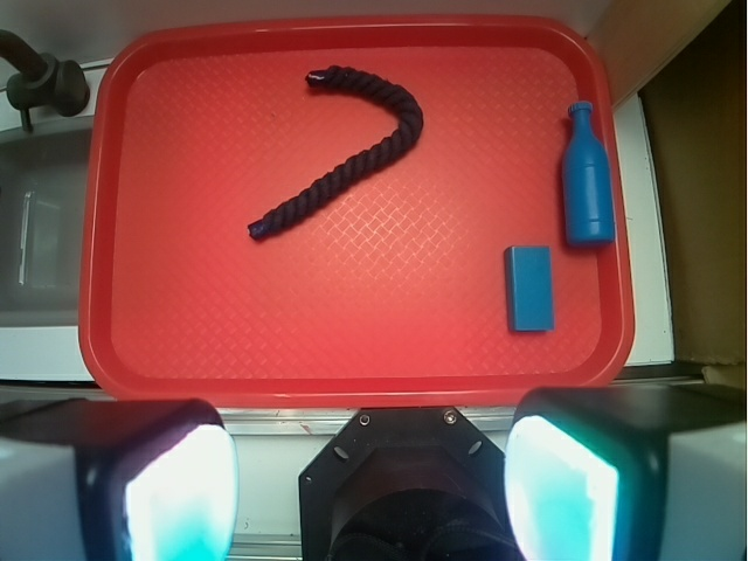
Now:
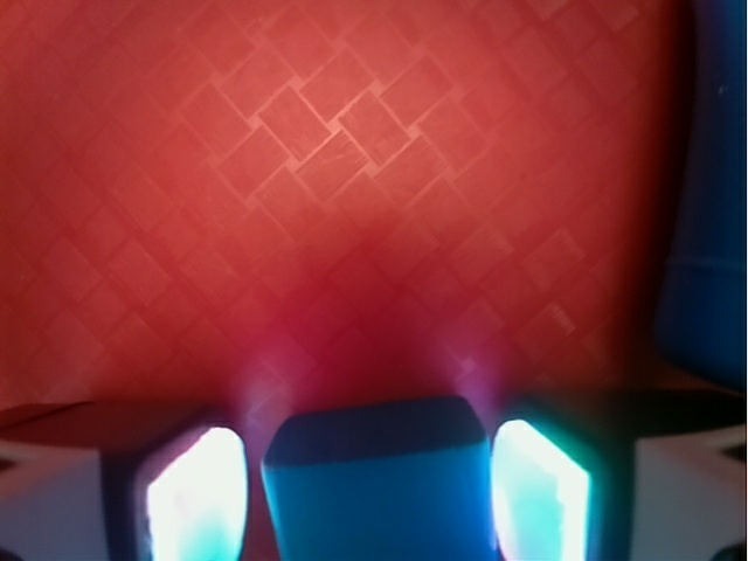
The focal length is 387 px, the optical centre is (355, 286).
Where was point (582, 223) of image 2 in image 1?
[539, 220]
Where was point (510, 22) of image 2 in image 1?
[517, 181]
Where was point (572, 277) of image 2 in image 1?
[539, 232]
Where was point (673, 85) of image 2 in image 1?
[556, 188]
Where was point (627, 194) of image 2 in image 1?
[548, 213]
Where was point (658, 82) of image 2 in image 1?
[552, 188]
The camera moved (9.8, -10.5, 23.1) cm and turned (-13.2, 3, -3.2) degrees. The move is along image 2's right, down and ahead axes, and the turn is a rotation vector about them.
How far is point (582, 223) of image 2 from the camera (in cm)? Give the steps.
Same point in image 1: (539, 220)
Lens distortion: small
Without the rotation = (539, 220) rotated by (13.2, -3, 3.2) degrees = (532, 136)
Disparity in y = 136 − 223 = -87 px
Pixels from centre = 136 − 286 = -150 px
Depth = (focal length × move down − pixels from centre × move ahead) ÷ disparity = (387 × (-10.5) − (-150) × 23.1) ÷ (-87) = (-4063.5 − (-3465)) ÷ (-87) = -598.5 ÷ (-87) = 6.9 cm
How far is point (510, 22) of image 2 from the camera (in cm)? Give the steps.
Same point in image 1: (517, 181)
Lens distortion: too large to triangulate
Depth by eye ≈ 6.1 cm
